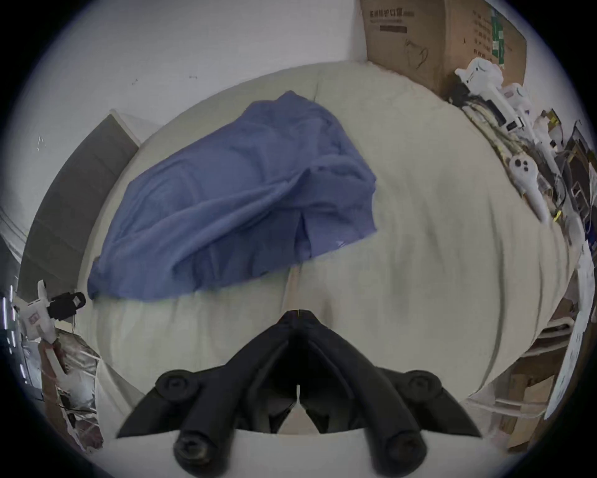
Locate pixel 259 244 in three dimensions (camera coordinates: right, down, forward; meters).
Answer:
(-0.039, 0.005, 0.175)

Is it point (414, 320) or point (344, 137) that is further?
point (344, 137)

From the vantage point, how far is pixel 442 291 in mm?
118

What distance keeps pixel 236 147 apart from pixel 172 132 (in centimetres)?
56.9

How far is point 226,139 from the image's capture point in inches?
11.59

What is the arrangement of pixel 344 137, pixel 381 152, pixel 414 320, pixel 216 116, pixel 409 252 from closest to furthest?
pixel 414 320 < pixel 409 252 < pixel 381 152 < pixel 344 137 < pixel 216 116

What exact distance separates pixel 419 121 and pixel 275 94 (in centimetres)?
38.4

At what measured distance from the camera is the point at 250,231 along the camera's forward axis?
183 millimetres

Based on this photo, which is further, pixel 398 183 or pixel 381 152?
pixel 381 152

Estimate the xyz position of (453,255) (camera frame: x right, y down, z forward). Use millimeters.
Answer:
(152, 15, 128)

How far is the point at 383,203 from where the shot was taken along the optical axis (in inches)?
6.65

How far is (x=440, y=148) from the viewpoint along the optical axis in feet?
0.623

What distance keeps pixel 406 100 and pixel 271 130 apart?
12.85 inches

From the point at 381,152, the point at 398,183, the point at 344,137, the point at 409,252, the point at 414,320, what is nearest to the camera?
the point at 414,320

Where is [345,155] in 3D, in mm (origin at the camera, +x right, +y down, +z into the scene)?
(61, -107, 204)

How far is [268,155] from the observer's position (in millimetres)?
234

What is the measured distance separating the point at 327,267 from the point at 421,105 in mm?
424

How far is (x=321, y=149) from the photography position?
0.219 m

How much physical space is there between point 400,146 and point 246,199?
0.223 meters

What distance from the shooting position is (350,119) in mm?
252

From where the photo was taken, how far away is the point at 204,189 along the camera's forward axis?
238 millimetres

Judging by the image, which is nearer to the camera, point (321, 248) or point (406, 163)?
point (321, 248)

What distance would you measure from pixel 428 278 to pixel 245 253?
0.580 feet
